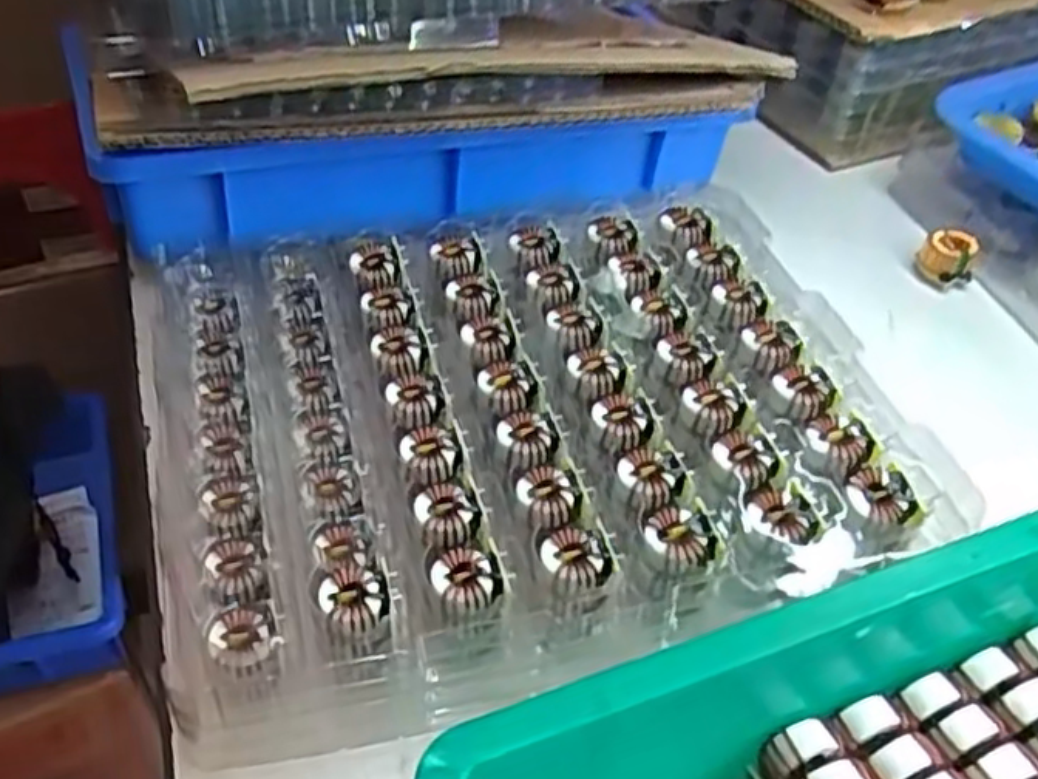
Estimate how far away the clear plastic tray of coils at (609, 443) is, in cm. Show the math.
Endpoints: (157, 589), (972, 484)
Real span ≈ 35.8 cm
Apparent span = √((972 − 157)² + (589 − 484)²) = 822 px
Focal length ≈ 940 px
Depth = focal length × real span ÷ apparent span = 940 × 35.8 ÷ 822 = 40.9 cm
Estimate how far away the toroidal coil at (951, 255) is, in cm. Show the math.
Endpoints: (913, 258), (978, 258)
Real span ≈ 3.6 cm
Apparent span = 978 − 913 = 65 px
Depth = focal length × real span ÷ apparent span = 940 × 3.6 ÷ 65 = 52.1 cm
